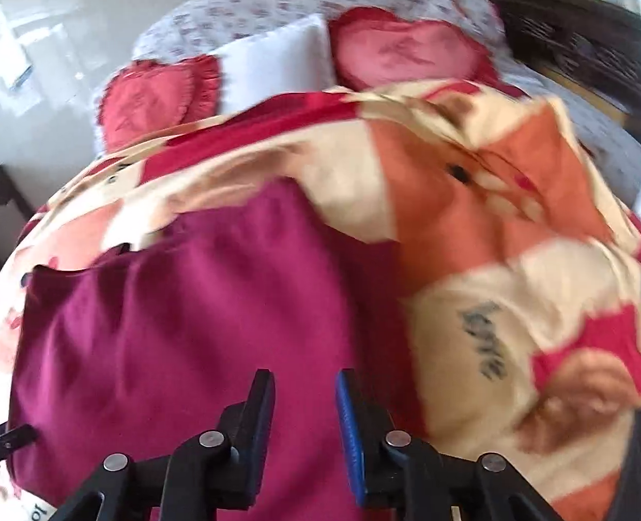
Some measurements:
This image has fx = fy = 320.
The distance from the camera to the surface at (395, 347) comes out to 7.3 in.
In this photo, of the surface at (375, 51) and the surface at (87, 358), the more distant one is the surface at (375, 51).
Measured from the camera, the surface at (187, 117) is 26.1 in away.
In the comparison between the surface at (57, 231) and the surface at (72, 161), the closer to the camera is the surface at (57, 231).
